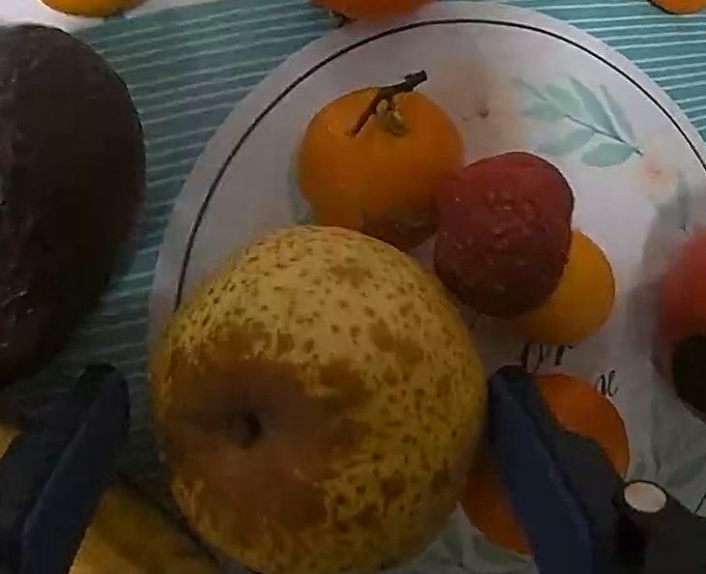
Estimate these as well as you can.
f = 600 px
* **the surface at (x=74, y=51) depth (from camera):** 10 cm.
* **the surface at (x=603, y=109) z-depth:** 18 cm.
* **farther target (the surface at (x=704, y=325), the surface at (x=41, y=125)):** The surface at (x=704, y=325).
